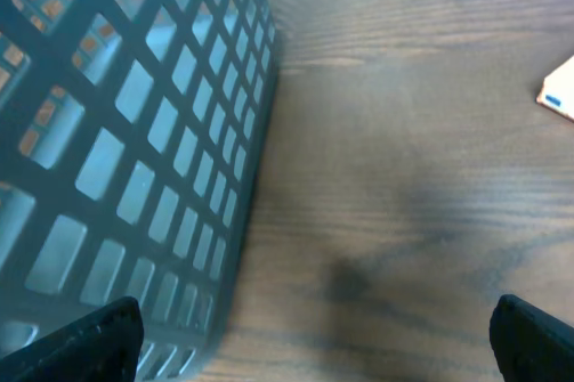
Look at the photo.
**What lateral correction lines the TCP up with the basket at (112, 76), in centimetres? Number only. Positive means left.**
+8

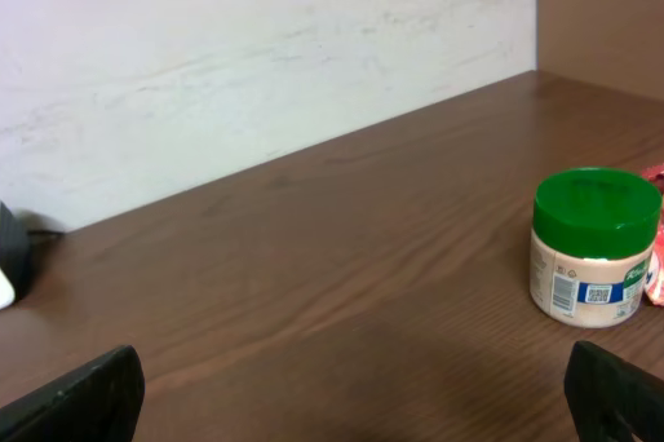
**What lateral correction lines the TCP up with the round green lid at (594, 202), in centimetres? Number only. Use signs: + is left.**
-14

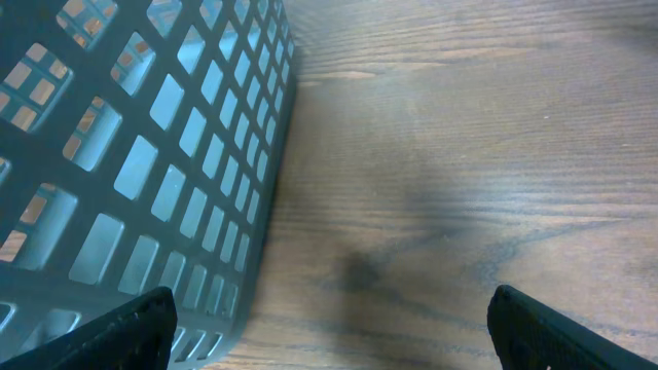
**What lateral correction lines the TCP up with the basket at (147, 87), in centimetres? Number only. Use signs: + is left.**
+8

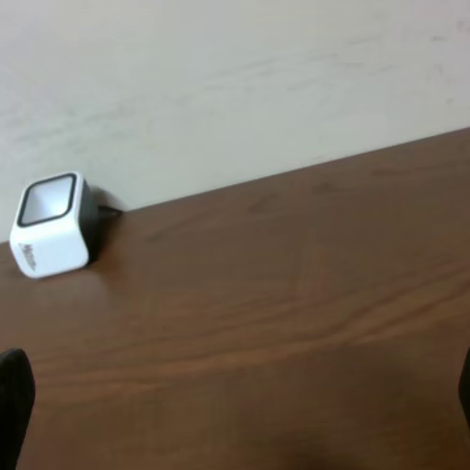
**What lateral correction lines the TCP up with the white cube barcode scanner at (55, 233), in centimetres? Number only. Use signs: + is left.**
+21

